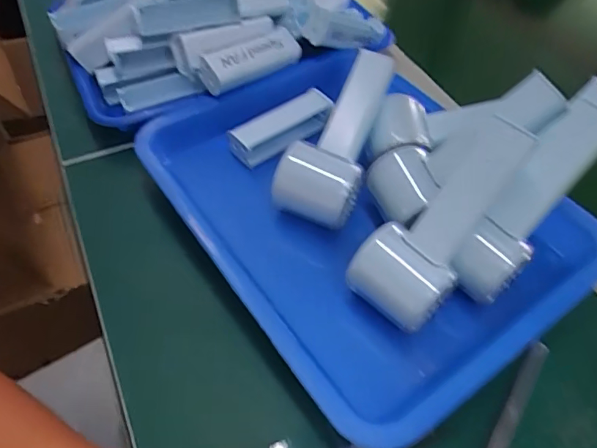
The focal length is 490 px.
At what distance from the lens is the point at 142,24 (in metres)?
0.448

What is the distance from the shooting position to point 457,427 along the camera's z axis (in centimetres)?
30.7

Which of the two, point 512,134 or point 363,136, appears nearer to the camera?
point 512,134

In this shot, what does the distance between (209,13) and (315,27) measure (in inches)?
4.03

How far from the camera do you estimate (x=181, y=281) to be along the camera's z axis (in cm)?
39.8

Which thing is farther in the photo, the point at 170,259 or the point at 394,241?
the point at 170,259

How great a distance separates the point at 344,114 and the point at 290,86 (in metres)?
0.089

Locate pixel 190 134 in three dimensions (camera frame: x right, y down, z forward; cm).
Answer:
(-9.7, -8.0, 43.9)

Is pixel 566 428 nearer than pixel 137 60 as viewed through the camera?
Yes

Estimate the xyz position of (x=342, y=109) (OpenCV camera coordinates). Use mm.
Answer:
(36, -94, 402)

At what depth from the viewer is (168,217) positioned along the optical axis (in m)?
0.401

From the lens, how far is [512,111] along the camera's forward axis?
350 millimetres

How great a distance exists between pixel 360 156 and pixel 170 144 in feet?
0.567

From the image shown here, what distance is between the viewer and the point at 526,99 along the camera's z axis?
0.340 meters

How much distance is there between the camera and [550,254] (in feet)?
1.187

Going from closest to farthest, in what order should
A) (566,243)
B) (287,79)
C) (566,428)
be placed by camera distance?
(566,428) → (566,243) → (287,79)

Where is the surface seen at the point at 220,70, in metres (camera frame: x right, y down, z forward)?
(-0.070, -0.138, 0.438)

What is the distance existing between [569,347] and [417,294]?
124 mm

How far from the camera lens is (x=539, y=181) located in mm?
324

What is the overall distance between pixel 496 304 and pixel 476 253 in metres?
0.051

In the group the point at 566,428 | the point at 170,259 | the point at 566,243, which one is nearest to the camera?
the point at 566,428

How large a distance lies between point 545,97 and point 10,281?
0.677m

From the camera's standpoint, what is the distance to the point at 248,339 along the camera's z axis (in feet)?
1.146
